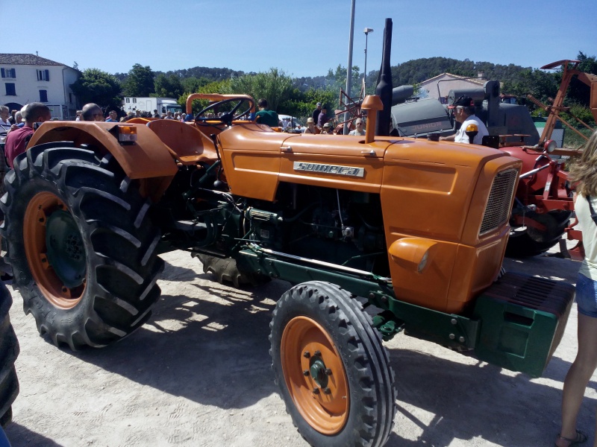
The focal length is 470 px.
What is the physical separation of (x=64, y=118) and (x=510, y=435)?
56597 mm

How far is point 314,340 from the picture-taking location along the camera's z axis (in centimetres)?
255

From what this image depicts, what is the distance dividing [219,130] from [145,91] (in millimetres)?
75518

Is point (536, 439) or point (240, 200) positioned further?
point (240, 200)

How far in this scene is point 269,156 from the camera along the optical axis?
3.01 m

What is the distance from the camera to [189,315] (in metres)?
4.15

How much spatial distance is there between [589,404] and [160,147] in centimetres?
334

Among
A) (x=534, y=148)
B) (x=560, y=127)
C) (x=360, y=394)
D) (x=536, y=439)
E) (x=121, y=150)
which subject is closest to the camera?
(x=360, y=394)

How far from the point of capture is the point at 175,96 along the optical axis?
6362 cm

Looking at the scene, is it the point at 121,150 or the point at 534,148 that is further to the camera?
the point at 534,148

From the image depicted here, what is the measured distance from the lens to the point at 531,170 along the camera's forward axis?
537 cm

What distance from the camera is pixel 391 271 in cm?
252

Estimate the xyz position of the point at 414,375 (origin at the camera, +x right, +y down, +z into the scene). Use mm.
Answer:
(802, 1050, 3223)

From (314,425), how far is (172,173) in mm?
1949

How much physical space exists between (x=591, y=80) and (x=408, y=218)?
7018mm

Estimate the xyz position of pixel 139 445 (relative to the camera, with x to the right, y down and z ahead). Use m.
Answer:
(-0.85, 1.20, 2.51)

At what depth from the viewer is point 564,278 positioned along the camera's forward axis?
543 cm

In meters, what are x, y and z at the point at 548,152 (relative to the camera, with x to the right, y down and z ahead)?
(2.64, -0.75, 4.93)

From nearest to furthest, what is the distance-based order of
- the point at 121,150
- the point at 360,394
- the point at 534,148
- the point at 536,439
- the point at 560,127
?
the point at 360,394, the point at 536,439, the point at 121,150, the point at 534,148, the point at 560,127

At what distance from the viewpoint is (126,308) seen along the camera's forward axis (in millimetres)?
3113

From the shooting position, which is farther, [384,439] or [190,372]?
[190,372]

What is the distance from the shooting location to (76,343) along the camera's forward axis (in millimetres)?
3312

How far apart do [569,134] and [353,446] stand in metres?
26.8
